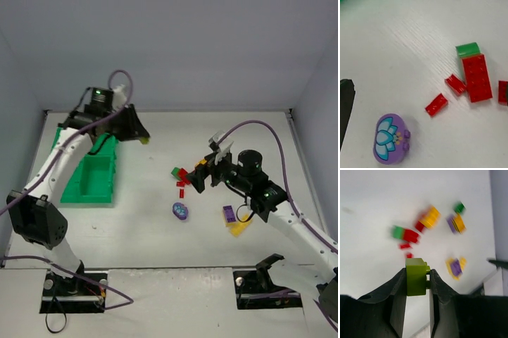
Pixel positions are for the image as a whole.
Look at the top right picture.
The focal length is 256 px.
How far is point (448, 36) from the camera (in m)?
0.42
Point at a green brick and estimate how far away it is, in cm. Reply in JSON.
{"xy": [468, 50], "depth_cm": 37.0}
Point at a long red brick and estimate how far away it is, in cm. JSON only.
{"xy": [477, 77], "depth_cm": 34.8}
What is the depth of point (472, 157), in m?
0.34
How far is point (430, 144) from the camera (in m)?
0.35
